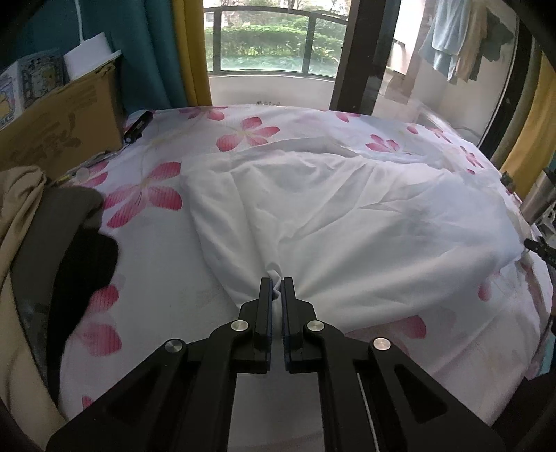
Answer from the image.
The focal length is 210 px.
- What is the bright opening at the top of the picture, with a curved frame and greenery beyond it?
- A window
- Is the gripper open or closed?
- Closed
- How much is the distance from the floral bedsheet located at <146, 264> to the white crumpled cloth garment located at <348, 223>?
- around 6.7 inches
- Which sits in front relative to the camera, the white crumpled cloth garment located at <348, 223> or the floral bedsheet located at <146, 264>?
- the floral bedsheet
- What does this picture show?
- A gripper is over a rumpled white cloth lying on a bed with a pink flower-patterned sheet, with a window in the background.
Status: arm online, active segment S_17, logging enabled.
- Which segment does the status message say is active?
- The active segment is S_17.
